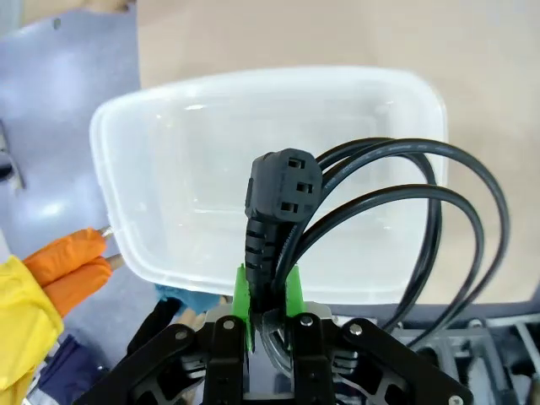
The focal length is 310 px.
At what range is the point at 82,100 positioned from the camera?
142.5 cm

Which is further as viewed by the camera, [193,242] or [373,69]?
[193,242]

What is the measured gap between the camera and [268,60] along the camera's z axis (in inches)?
12.58

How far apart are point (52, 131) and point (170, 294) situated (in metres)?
1.272

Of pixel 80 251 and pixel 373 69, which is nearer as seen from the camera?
pixel 373 69

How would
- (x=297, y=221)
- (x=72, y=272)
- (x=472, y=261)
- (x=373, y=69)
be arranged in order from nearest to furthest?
1. (x=297, y=221)
2. (x=373, y=69)
3. (x=472, y=261)
4. (x=72, y=272)

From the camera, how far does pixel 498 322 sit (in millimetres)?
1288

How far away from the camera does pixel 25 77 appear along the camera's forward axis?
143.1 cm

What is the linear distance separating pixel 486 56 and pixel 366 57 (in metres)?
0.147

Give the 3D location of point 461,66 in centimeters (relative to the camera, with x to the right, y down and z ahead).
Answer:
(21.5, -15.9, 26.9)

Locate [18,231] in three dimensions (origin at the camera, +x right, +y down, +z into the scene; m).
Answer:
(-2.280, 0.208, 2.105)

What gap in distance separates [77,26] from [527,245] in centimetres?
198.9

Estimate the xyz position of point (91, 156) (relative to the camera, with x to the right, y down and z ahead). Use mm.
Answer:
(-1046, -307, 1576)

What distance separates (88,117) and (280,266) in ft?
5.815

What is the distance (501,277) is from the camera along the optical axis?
352 millimetres

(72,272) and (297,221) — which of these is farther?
(72,272)

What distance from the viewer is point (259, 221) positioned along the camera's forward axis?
0.390 feet

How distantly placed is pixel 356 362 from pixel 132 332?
2.516 meters

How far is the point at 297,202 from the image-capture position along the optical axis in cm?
11.1

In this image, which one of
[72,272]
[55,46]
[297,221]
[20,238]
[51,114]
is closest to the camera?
[297,221]

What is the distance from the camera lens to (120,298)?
200.1 cm

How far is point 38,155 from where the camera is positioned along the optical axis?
65.92 inches

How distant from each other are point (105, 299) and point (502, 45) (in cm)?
254.6
